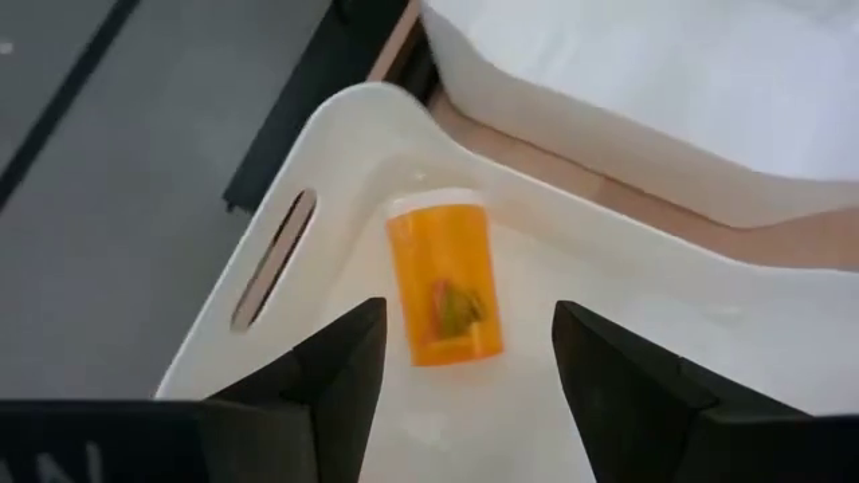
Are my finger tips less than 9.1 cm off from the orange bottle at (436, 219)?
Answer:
yes
